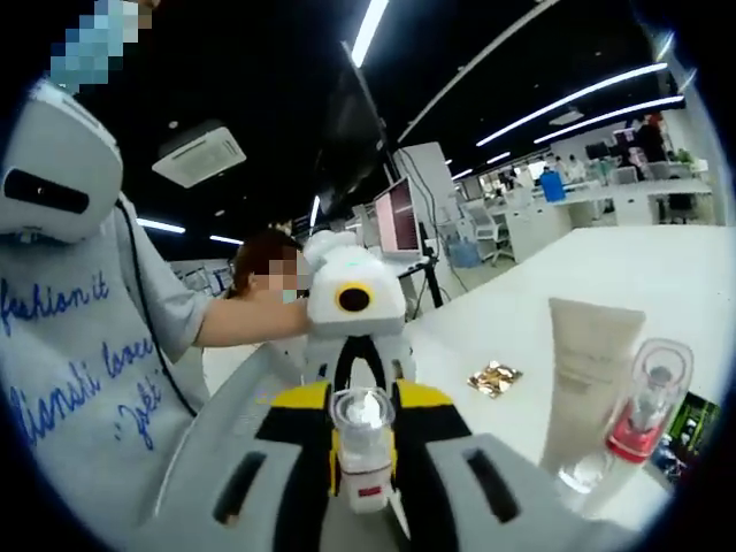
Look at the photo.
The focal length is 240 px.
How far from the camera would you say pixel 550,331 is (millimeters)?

approx. 324 millimeters

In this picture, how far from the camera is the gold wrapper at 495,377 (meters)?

approx. 0.295 meters

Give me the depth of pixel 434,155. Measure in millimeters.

approx. 4233 millimeters

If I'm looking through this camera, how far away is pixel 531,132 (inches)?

approx. 140.6 inches

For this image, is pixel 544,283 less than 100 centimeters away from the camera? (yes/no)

yes

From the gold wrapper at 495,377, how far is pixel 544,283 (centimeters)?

approx. 36.1 centimeters

